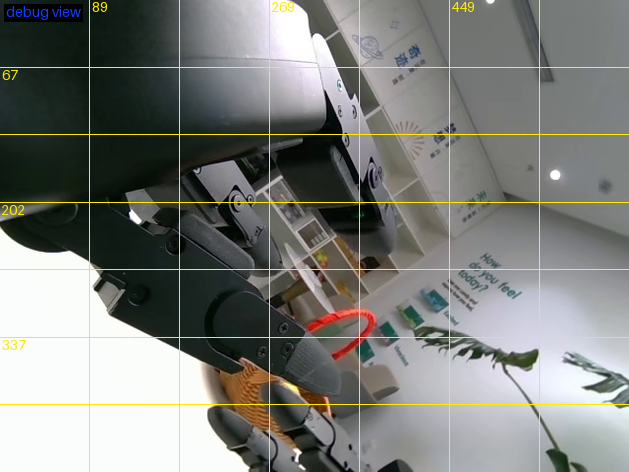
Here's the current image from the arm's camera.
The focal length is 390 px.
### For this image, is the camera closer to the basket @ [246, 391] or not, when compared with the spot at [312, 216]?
Yep.

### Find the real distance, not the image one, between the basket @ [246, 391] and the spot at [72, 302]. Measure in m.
Approx. 0.23 m.

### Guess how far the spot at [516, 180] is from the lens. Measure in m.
Approx. 3.56 m.

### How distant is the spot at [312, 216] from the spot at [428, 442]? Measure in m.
Approx. 2.11 m.

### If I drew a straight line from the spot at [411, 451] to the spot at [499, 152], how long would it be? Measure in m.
Approx. 2.59 m.

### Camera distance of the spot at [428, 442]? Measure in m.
Approx. 2.58 m.

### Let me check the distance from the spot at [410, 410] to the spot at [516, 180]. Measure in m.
Approx. 2.24 m.

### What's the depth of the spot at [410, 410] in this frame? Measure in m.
Approx. 2.83 m.

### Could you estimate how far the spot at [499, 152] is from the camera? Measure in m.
Approx. 3.51 m.

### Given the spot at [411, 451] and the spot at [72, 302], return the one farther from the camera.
The spot at [411, 451].

